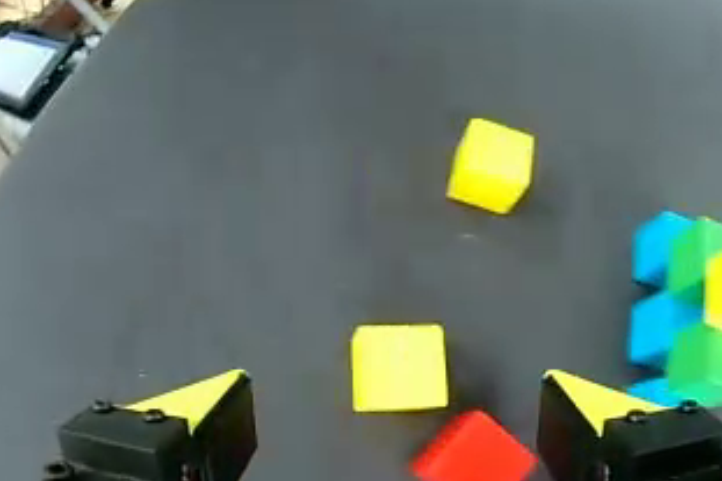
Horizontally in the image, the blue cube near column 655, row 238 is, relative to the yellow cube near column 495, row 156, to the right.
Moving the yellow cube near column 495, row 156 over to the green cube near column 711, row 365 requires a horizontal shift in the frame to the right.
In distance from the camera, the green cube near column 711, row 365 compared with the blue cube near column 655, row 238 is closer.
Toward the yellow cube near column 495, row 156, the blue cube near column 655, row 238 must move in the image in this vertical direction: up.
